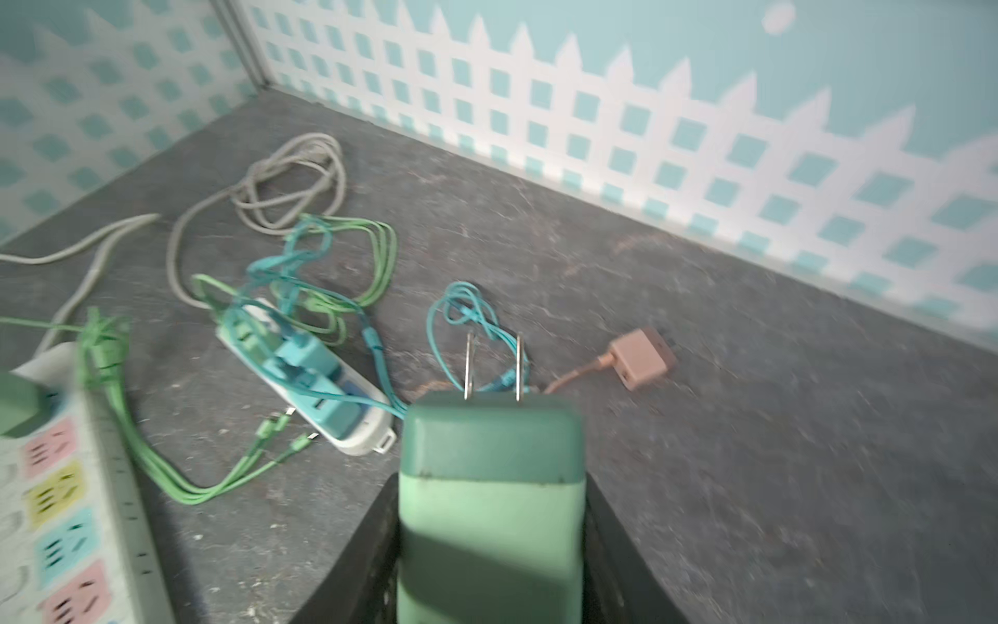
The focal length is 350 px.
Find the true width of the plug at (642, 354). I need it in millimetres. Around 50 mm.
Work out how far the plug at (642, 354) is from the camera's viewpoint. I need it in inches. Around 12.4 in.
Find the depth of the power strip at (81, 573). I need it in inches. Around 9.2 in.
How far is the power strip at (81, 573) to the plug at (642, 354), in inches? Around 17.3 in.
